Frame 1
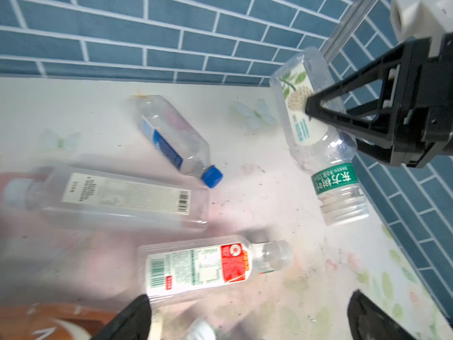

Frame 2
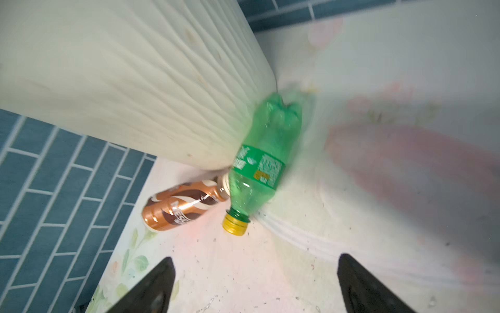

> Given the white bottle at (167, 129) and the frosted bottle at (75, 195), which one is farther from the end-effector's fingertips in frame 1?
The white bottle
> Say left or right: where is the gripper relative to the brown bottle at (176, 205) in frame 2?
Right
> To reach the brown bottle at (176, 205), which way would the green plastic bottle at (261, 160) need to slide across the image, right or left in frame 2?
Left
